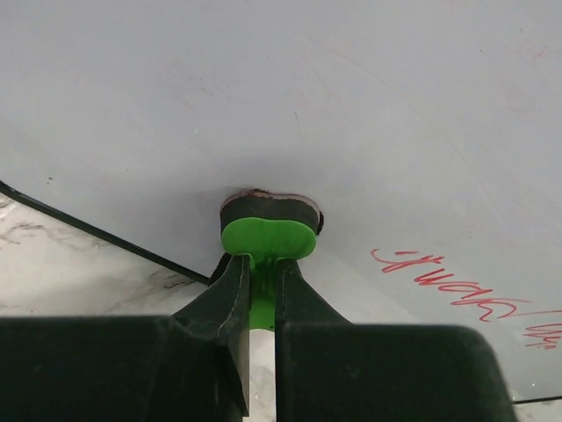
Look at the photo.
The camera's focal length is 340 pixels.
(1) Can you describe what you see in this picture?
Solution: My dark gripper is holding a green and dark object against a white board with red marks on it, and a marble-patterned surface shows beyond the board's dark edge.
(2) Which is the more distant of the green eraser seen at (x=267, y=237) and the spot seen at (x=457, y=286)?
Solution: the spot seen at (x=457, y=286)
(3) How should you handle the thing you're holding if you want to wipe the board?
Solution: Grip firmly, keep it flat and press gently.
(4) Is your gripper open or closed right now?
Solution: It is mostly closed, with its fingers pinched together around something.
